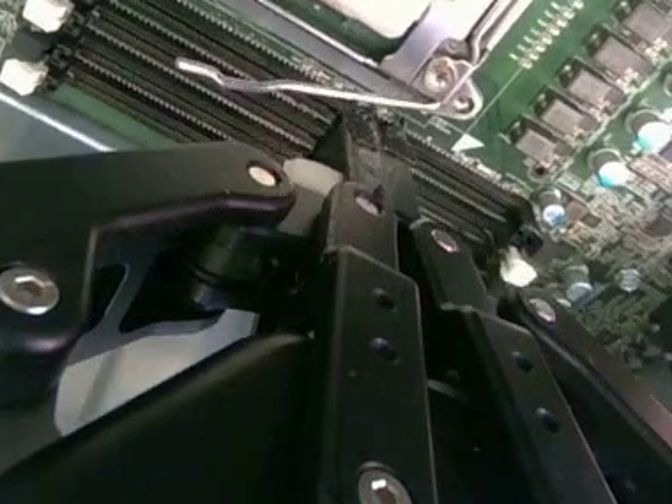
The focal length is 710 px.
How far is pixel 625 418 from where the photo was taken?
10.2 centimetres

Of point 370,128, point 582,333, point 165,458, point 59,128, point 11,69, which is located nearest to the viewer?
point 165,458

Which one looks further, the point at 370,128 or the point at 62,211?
the point at 370,128

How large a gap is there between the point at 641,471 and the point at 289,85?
0.129 metres

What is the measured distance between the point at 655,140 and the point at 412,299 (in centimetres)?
12.3

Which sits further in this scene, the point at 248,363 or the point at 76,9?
the point at 76,9

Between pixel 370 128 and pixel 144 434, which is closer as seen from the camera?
pixel 144 434

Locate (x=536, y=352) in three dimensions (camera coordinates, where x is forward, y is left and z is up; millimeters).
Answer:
(100, -28, -14)

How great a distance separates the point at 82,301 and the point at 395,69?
0.414 ft

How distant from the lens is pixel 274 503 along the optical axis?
0.067 m

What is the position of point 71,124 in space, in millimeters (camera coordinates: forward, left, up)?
(196, 76, 36)

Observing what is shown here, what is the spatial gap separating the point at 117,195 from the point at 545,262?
0.146 meters

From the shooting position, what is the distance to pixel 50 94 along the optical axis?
19.2cm

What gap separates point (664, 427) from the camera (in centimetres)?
10.3

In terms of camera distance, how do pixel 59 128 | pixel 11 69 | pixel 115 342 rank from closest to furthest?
pixel 115 342
pixel 11 69
pixel 59 128

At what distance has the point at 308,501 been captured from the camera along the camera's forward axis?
0.211ft

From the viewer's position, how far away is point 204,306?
0.354ft

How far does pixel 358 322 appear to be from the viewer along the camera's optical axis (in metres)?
0.086

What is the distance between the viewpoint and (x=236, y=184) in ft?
0.341

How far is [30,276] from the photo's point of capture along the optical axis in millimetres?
71

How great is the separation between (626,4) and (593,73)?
0.018m

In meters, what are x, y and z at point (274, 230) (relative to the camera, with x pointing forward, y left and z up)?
(0.109, 0.010, 0.003)

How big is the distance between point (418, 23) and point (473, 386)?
107 mm
